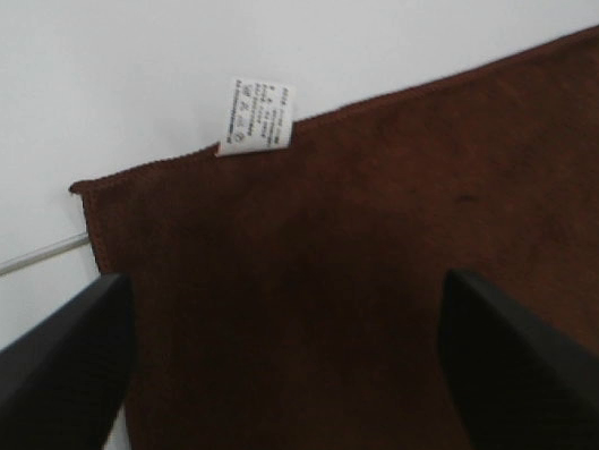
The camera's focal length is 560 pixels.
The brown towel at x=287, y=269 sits 4.1in from the gripper's fingertips.
